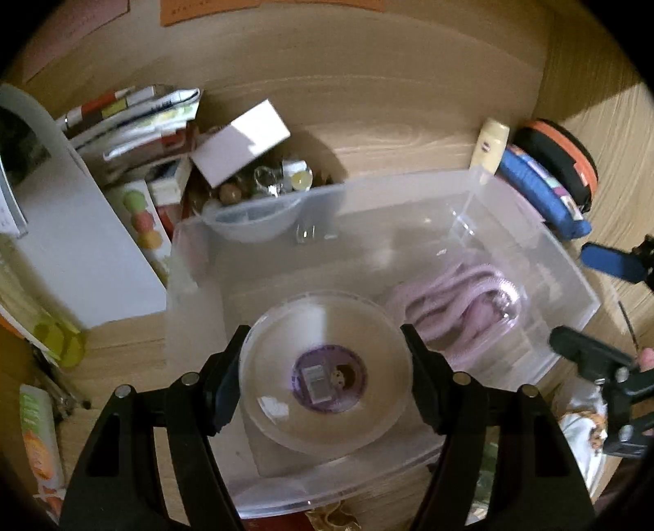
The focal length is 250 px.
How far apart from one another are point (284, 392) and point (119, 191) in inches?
5.94

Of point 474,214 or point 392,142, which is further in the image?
point 392,142

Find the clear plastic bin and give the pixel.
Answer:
(572,266)

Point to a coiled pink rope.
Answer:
[457,294]

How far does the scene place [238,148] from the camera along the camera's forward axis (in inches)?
6.33

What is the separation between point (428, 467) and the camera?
0.112 meters

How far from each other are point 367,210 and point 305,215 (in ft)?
0.153

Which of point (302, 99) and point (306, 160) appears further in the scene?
point (306, 160)

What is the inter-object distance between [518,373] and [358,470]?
0.143 metres

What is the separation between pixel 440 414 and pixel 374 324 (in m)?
0.045

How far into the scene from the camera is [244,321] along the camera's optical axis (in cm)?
17.9

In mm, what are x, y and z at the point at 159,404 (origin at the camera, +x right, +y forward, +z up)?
(-58, 62, -49)

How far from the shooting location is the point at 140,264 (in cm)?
14.2

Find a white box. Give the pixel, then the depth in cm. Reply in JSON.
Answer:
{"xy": [241, 143], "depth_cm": 15.9}

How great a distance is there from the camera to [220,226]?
154 millimetres

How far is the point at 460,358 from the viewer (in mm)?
134

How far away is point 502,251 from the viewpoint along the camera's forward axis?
190 mm

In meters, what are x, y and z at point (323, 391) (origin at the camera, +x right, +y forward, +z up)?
(-0.001, 0.083, -0.046)

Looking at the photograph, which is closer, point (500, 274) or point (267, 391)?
point (267, 391)

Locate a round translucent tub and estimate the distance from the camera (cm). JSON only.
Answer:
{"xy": [322, 326], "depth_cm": 9.4}

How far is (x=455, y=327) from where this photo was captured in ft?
0.508
